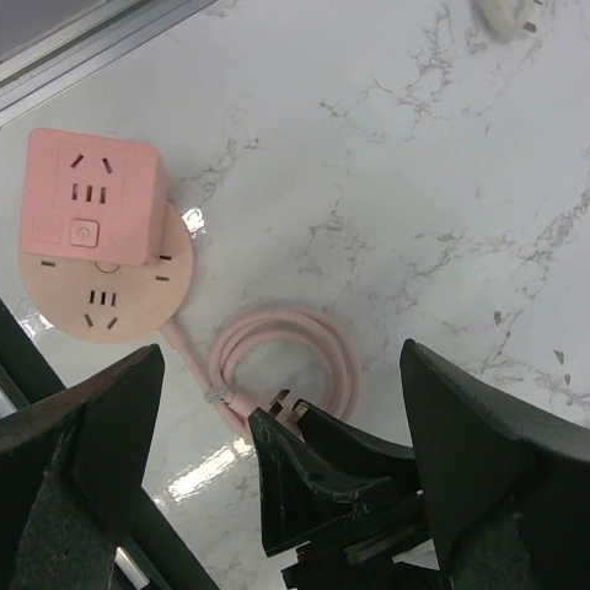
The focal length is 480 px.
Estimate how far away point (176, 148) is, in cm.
31.5
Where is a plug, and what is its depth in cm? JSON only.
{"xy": [96, 191], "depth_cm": 22.6}
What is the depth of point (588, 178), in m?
0.362
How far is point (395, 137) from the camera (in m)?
0.337
